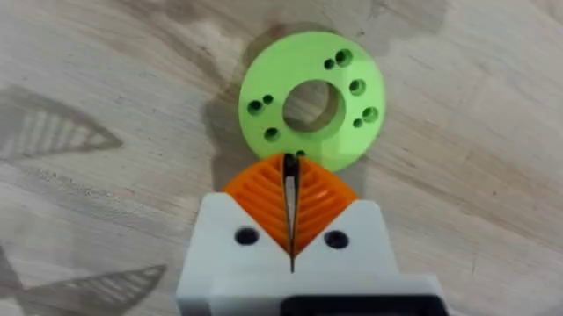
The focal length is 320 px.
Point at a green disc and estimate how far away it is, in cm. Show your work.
Position in the image: (311, 55)
Opposite edges: (242, 84), (383, 112)
Apparent size = √((383 − 242)² + (112 − 84)²) = 144 px
Physical size ≈ 8.6 cm
Depth = focal length × physical size ÷ apparent size = 320 × 8.6 ÷ 144 = 19.1 cm
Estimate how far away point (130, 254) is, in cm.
23.4
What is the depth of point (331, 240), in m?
0.12
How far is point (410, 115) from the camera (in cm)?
21.7
